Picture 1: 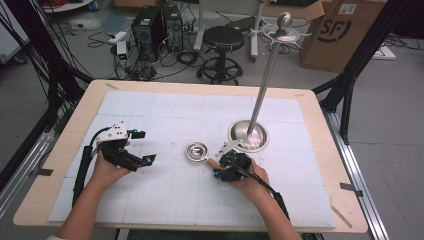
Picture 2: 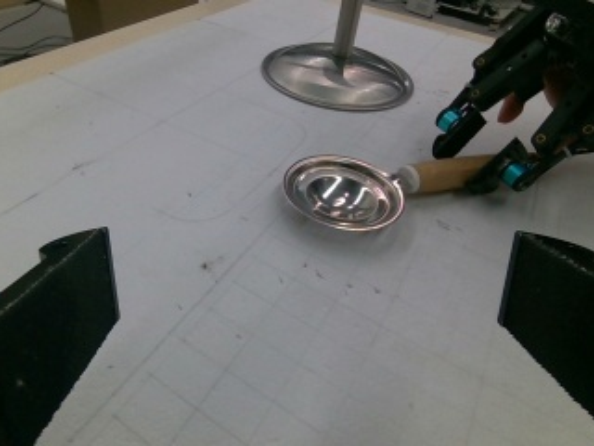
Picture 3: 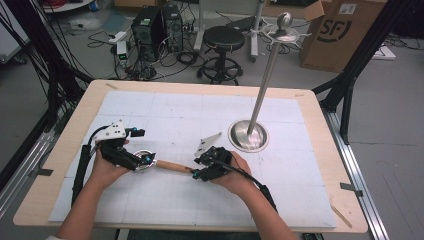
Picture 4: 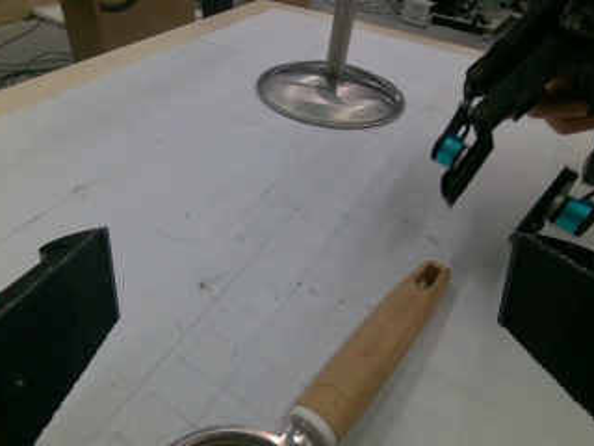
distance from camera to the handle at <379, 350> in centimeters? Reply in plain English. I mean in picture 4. About 17.7 cm.
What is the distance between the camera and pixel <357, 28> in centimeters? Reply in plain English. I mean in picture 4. 58.4 cm, roughly.
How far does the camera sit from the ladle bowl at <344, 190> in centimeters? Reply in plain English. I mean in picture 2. Estimated at 25.2 cm.
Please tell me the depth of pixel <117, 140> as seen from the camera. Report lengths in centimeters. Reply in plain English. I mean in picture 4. Roughly 30.4 cm from the viewpoint.
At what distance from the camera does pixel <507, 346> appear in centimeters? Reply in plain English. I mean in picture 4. The camera is 21.0 cm from pixel <507, 346>.
